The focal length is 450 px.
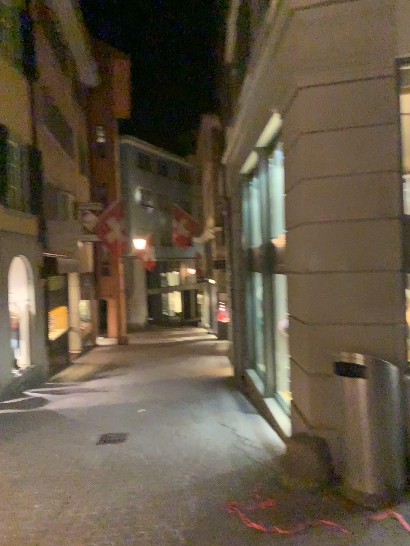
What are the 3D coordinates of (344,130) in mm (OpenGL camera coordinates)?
(1258, 1234, -4086)

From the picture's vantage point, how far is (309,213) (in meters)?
4.23

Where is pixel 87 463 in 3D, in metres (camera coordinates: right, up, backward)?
(-1.28, -2.15, -4.99)

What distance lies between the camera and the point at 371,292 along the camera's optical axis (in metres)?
4.05

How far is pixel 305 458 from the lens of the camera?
399 centimetres

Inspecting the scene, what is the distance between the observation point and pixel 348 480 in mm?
3693

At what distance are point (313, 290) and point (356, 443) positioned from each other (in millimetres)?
1374

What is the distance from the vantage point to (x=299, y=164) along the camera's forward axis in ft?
13.9

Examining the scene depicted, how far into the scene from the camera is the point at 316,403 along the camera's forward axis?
4.27 metres

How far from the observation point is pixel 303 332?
4.39 m

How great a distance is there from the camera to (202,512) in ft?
12.1

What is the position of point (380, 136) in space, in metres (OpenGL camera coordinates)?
(1.55, 1.15, -4.00)

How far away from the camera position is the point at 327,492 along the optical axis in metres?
3.83

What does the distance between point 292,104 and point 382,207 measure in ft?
4.17

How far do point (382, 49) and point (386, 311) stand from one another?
2.29 meters

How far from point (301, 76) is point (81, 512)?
170 inches

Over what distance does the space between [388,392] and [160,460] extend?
102 inches

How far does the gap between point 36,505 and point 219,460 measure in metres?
1.84
